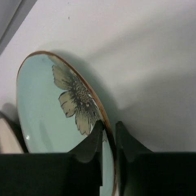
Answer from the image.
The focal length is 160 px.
Along the viewing direction, how far away is the spot at pixel (101, 28) (centimeters)?

Roughly 14.0 centimetres.

Along the viewing direction, how far away is the flower at pixel (78, 96) (centimeters)?

Roughly 17.1 centimetres.

Along the viewing direction, how far away is the spot at pixel (19, 59) (centimeters)?

Roughly 27.1 centimetres.

Along the viewing direction, how far away is the spot at pixel (191, 58) (centimeters)?

Roughly 9.6 centimetres.

Along the viewing direction, how far away is the spot at pixel (48, 72) (centimeters)?

Roughly 19.8 centimetres.

Along the viewing direction, how far away is the spot at pixel (5, 8) (centimeters)?

Roughly 26.6 centimetres.

please estimate depth for the spot at pixel (92, 77)
[centimeters]

Roughly 16.2 centimetres.

